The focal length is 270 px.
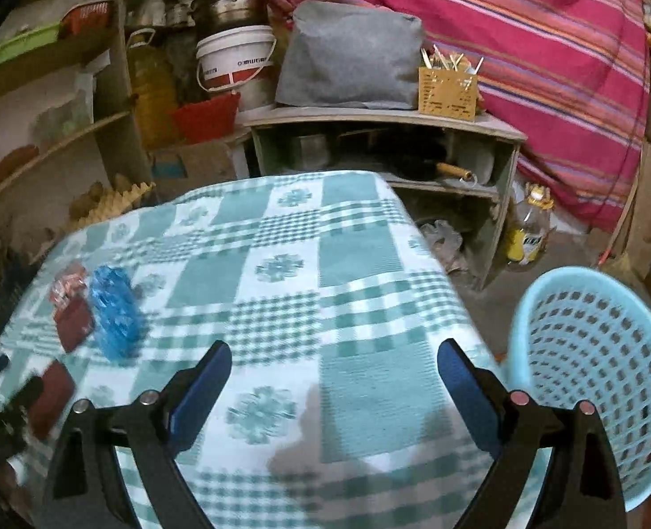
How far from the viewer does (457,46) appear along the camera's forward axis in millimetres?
636

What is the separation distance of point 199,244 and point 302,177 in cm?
19.6

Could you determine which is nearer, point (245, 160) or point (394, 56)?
point (394, 56)

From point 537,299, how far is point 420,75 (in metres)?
0.622

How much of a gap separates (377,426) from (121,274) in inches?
11.41

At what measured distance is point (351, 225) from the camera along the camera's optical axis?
0.317m

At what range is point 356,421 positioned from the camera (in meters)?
0.150

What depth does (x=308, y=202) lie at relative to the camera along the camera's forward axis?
1.228 ft

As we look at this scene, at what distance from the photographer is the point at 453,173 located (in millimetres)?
572

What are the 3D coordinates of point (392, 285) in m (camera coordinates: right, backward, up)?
(0.059, -0.235, -0.019)

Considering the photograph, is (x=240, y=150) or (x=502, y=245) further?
(x=502, y=245)

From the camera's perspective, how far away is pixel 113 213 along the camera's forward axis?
596 millimetres

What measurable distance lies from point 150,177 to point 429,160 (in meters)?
0.852

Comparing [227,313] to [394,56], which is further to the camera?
[394,56]

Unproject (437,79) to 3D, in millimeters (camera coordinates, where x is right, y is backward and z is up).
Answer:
(276, -527, 462)

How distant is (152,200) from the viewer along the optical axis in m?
0.741

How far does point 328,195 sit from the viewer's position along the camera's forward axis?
0.383m
